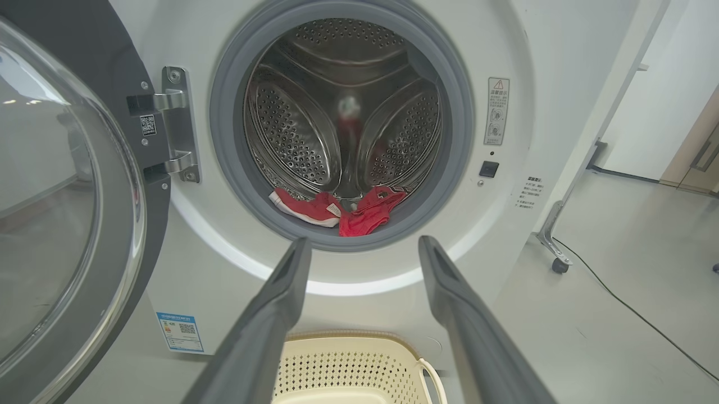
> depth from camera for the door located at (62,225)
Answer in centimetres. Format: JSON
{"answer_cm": 19.6}
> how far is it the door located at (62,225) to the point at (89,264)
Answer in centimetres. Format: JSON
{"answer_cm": 3.6}
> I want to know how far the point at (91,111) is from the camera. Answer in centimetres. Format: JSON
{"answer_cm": 15.9}
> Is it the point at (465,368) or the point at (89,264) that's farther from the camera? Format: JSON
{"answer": "point at (89,264)"}
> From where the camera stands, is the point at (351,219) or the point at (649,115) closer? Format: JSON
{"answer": "point at (351,219)"}
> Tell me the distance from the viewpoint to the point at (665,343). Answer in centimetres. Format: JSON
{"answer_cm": 72.1}
